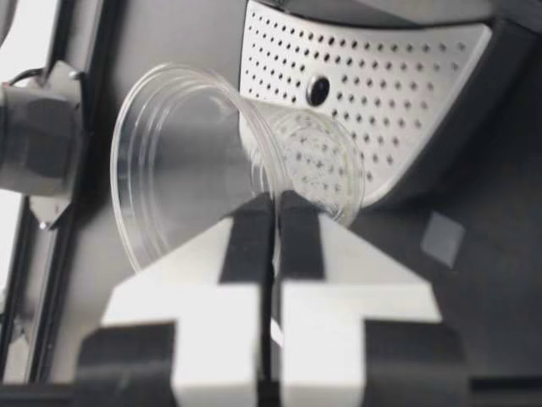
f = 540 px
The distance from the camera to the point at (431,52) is 0.240 meters.
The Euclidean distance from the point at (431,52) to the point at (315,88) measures 0.077 meters.
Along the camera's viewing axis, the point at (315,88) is 0.302 meters out.
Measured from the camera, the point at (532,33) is 0.226 meters away.
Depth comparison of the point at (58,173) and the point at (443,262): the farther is the point at (58,173).
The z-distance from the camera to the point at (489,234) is 0.243 meters.
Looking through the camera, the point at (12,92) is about 0.615 meters away.
